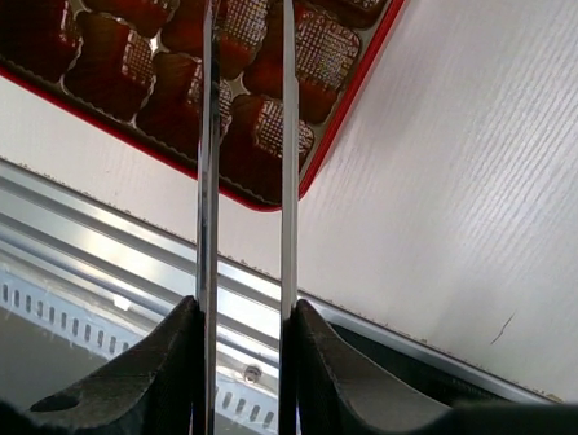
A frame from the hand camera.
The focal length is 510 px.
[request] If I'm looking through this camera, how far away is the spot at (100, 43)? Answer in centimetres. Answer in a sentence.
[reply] The camera is 25.9 cm from the spot at (100, 43).
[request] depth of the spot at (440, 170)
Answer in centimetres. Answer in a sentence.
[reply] It's roughly 26.9 cm from the lens.
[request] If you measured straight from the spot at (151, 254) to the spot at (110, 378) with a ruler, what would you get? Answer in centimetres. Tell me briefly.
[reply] Straight line: 26.6 cm.
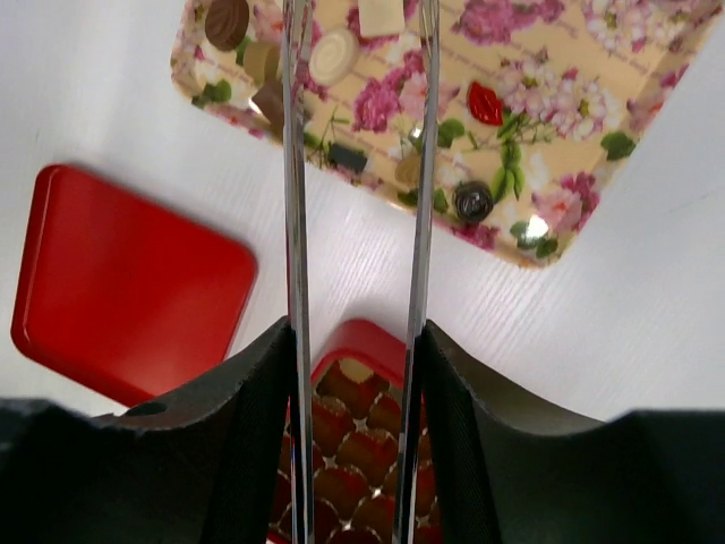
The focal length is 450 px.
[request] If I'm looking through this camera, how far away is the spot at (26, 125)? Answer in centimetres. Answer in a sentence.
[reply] The camera is 33.7 cm from the spot at (26, 125).
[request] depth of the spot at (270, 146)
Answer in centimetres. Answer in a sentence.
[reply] It's roughly 31.7 cm from the lens.
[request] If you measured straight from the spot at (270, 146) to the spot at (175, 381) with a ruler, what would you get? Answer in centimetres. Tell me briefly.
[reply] Straight line: 22.1 cm.
